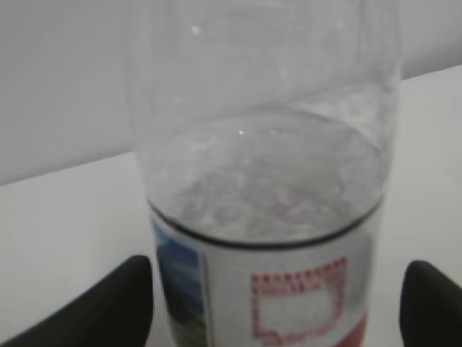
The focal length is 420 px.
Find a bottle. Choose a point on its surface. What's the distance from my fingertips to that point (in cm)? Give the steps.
Where the fingertips would meet: pixel (282, 290), depth ≈ 12.0 cm
Bottle: pixel (262, 77), depth ≈ 43.8 cm
Forward = object depth − fingertip depth = 43.8 − 12.0 = 31.8 cm
Right of the fingertips ≈ -1.4 cm
Down from the fingertips ≈ -12.8 cm
Straight-line distance = √(forward² + right² + down²) = √(31.8² + (-1.4)² + (-12.8)²) = 34.3 cm
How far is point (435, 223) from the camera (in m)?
0.278
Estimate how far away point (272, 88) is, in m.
0.452
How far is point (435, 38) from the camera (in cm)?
56.9
